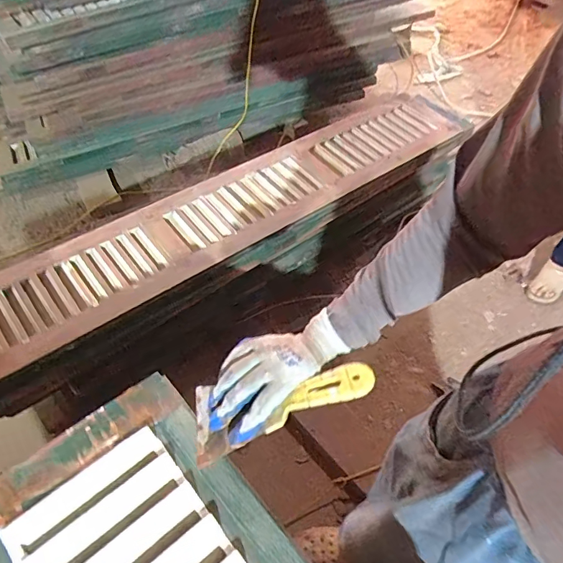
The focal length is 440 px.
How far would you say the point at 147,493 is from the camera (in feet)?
1.503

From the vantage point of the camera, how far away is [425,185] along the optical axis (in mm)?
1740

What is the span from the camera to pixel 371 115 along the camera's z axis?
1.546m

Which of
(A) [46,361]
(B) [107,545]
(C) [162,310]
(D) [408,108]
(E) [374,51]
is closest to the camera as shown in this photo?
(B) [107,545]

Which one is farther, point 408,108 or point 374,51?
point 374,51

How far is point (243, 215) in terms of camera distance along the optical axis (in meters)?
1.208

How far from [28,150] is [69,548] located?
171.8 centimetres

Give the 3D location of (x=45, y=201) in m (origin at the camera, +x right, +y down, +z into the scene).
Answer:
(-0.994, -0.333, 1.829)

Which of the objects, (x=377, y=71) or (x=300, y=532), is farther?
(x=377, y=71)

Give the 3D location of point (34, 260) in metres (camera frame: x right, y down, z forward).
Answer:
(-0.591, -0.050, 1.031)

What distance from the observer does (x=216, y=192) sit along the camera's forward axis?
1.250 m

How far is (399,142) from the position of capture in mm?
1448

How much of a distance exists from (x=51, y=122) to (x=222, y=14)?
76.2 cm

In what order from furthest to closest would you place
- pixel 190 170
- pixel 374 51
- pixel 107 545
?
1. pixel 374 51
2. pixel 190 170
3. pixel 107 545

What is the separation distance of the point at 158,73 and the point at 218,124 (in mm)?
338

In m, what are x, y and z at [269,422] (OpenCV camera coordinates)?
(-0.013, 0.147, 0.450)

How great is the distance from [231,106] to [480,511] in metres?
1.920

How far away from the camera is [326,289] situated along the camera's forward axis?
1.568m

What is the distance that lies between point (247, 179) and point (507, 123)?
3.255 feet

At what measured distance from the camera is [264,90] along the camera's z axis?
2.007 m

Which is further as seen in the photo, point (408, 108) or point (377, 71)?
point (377, 71)

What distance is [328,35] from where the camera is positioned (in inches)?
81.58

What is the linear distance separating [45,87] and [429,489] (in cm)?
173.3
